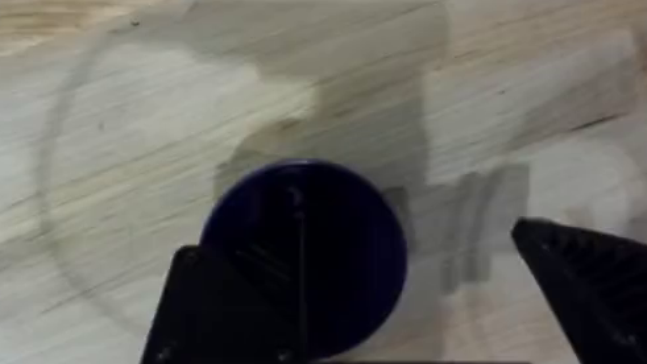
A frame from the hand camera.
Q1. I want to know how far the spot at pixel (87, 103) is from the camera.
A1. 25.5 centimeters

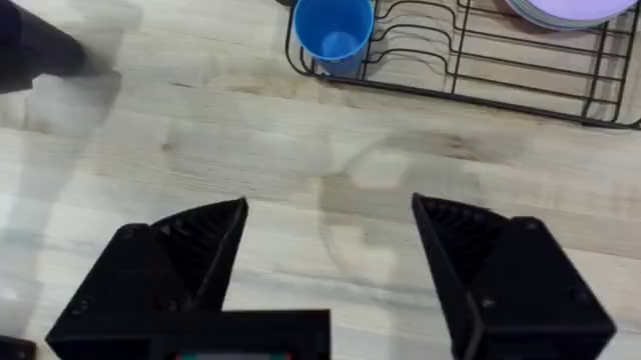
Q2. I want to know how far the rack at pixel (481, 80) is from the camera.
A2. 45.4 centimeters

